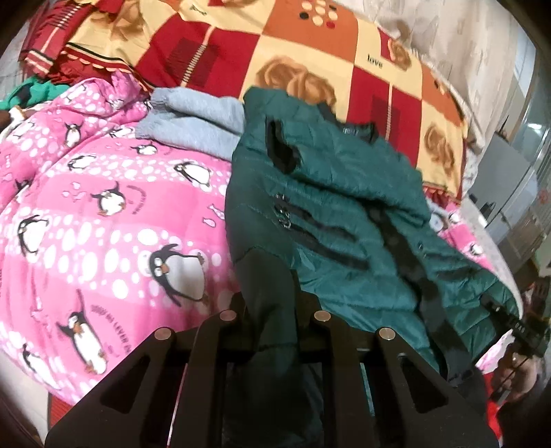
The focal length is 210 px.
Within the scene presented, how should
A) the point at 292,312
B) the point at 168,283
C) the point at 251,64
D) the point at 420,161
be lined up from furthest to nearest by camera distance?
the point at 420,161, the point at 251,64, the point at 168,283, the point at 292,312

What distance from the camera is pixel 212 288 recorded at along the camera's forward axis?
16.4 cm

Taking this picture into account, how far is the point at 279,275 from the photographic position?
10.2 cm

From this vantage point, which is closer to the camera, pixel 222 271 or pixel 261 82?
pixel 222 271

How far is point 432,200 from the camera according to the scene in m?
0.546

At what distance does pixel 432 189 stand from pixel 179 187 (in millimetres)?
708

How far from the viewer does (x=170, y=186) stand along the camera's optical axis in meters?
0.215

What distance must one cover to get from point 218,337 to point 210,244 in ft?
0.432

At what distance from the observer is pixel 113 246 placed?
0.469ft

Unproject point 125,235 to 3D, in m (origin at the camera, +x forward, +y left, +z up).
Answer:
(0.154, 0.130, -0.009)

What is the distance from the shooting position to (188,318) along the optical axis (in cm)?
14.0

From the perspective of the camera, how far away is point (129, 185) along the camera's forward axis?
20.3cm

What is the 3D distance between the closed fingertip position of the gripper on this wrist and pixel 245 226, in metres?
0.039

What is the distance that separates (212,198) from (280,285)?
16.9cm

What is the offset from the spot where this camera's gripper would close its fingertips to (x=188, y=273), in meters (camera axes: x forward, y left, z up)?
(0.032, 0.070, -0.004)

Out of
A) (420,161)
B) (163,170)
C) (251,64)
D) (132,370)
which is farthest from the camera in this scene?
(420,161)

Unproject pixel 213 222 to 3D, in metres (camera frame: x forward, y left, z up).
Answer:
(0.211, 0.061, 0.003)

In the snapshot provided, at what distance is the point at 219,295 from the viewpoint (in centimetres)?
16.3

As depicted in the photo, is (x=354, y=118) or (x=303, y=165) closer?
(x=303, y=165)

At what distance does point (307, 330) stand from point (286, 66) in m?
0.555

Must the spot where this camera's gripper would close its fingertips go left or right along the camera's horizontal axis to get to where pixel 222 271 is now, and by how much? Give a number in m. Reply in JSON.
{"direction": "left", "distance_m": 0.044}

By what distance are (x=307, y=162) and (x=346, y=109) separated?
34.0 cm

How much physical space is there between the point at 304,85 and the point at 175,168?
0.389 meters

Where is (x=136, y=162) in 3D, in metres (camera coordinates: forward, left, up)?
(0.246, 0.195, 0.091)

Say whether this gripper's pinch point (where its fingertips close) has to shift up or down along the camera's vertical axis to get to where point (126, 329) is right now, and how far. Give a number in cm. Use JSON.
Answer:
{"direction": "down", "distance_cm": 4.1}

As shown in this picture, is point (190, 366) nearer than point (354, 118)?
Yes

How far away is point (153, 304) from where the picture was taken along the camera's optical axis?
0.134 meters
